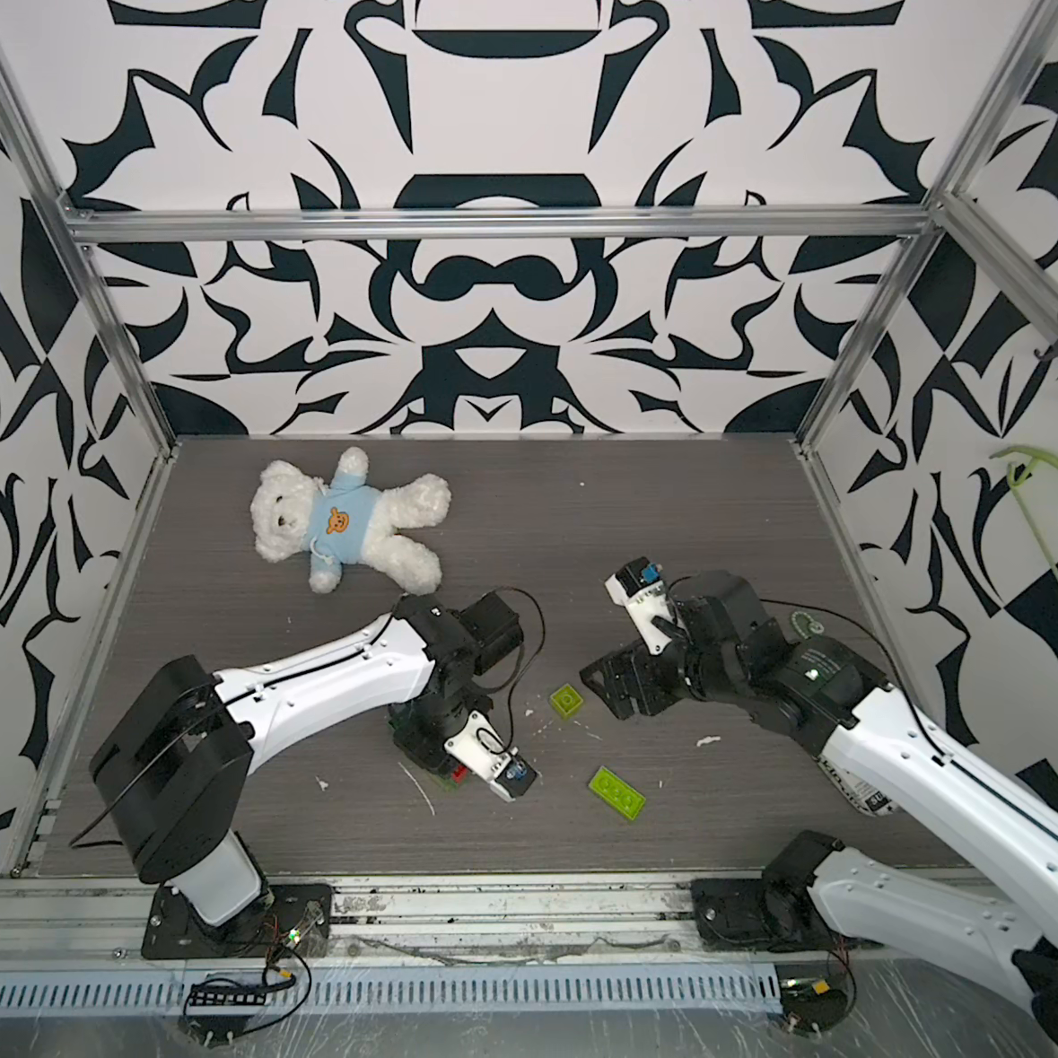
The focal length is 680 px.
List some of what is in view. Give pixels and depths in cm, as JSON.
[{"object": "lime square lego brick", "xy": [566, 700], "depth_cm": 90.2}, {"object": "white teddy bear blue shirt", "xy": [335, 522], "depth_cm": 100.9}, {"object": "green keychain with charm", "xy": [804, 625], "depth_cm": 99.8}, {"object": "lime long lego brick", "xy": [613, 790], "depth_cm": 84.2}]
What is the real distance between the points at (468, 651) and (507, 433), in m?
0.708
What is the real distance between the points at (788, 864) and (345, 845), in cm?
48.9
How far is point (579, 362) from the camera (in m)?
1.161
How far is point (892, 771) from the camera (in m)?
0.484
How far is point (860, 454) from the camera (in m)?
1.102
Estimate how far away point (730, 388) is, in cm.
120.0
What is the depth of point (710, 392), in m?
1.204
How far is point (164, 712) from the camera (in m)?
0.454
